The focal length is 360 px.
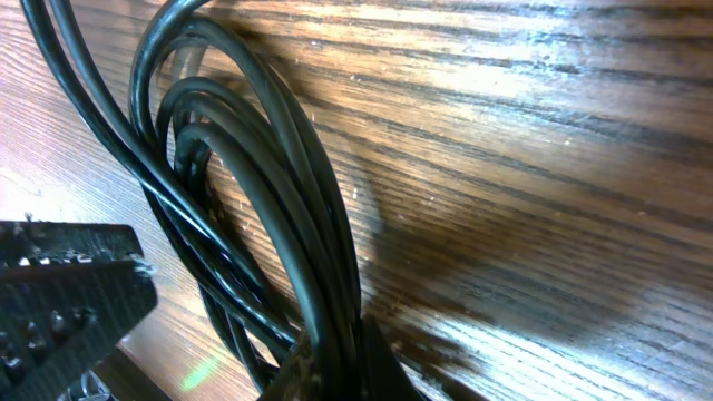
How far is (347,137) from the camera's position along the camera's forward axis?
0.086 metres

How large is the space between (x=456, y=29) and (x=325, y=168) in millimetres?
38

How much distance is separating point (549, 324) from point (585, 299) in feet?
0.035

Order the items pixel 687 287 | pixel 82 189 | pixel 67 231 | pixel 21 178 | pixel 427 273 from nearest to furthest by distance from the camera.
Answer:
pixel 687 287 < pixel 427 273 < pixel 67 231 < pixel 82 189 < pixel 21 178

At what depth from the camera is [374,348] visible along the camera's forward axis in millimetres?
72

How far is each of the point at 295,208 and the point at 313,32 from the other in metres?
0.039

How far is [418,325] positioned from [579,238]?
5.0 centimetres

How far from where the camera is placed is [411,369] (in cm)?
11.0

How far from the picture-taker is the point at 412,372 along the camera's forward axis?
0.364 ft

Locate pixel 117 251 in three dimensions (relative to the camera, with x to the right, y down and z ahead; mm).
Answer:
(-82, 18, 125)

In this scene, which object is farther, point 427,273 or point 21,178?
point 21,178

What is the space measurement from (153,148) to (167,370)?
26.1 centimetres

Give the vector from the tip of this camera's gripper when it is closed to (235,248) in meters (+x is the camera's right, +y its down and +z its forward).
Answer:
(-0.042, -0.017, 0.035)

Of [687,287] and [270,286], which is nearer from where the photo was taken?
[687,287]

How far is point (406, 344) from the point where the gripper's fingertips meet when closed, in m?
0.022

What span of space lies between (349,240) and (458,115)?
0.036 m

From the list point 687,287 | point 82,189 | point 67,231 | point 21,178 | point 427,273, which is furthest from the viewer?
point 21,178

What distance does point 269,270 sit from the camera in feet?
0.435

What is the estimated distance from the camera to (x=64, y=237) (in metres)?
0.116

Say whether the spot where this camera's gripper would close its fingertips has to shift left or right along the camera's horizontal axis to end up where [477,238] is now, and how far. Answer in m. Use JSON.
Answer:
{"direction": "right", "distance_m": 0.027}

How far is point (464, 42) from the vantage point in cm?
6.2

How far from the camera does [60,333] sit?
0.086m

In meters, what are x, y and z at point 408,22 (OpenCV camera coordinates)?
(0.010, -0.032, 0.066)

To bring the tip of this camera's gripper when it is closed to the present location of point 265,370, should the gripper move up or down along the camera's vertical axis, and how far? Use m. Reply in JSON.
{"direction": "down", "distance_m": 0.034}

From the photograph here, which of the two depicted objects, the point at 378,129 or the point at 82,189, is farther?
the point at 82,189

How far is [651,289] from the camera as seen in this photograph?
0.062 meters

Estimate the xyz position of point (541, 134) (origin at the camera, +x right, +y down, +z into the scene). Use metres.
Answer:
(0.032, -0.011, 0.062)
